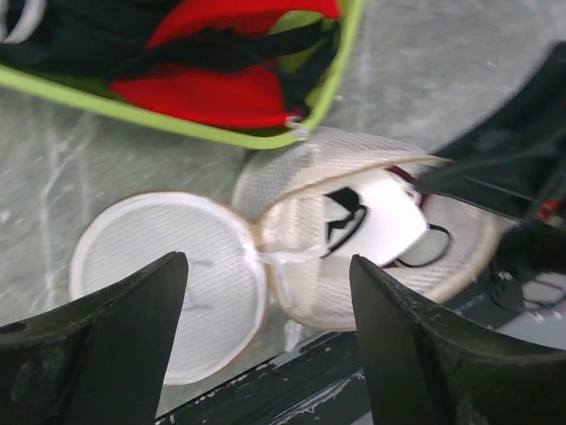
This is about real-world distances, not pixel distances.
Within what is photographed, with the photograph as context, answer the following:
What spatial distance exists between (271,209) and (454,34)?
1.076 ft

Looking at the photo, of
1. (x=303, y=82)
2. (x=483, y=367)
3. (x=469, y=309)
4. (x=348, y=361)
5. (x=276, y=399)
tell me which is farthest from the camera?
(x=469, y=309)

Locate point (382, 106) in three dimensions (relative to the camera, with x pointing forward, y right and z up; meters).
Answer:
(0.408, 0.106, 0.113)

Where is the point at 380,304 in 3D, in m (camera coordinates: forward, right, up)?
(0.103, 0.026, -0.025)

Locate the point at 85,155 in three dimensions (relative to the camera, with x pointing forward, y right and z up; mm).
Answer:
(302, -157, 45)

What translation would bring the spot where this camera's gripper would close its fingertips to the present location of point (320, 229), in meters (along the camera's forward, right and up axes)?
(0.139, 0.034, 0.005)

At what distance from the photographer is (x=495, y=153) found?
0.245 metres

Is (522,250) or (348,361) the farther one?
(522,250)

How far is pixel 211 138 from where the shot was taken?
0.261 m

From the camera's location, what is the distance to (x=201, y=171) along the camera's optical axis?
33.9cm

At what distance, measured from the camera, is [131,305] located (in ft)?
0.313

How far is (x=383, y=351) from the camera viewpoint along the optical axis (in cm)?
10.0

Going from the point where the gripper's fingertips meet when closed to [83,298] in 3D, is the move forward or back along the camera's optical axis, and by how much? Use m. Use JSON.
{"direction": "back", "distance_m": 0.056}

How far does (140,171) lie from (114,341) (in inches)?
10.03

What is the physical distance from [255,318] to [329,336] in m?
0.135

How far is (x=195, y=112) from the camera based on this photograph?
26.2cm

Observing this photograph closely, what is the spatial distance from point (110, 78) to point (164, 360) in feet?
0.714

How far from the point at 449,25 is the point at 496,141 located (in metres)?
0.249

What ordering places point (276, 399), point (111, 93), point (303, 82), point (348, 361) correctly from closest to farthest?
1. point (111, 93)
2. point (303, 82)
3. point (276, 399)
4. point (348, 361)

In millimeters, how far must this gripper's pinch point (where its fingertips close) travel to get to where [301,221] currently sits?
138

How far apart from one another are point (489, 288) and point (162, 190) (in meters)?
0.421

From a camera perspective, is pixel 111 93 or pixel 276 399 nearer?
pixel 111 93

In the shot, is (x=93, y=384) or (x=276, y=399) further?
(x=276, y=399)

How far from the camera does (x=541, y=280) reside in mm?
520

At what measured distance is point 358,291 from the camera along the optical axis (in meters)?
0.130

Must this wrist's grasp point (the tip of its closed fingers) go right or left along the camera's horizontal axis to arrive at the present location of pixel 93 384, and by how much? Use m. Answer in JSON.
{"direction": "left", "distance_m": 0.033}

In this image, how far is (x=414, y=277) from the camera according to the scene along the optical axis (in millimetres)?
311
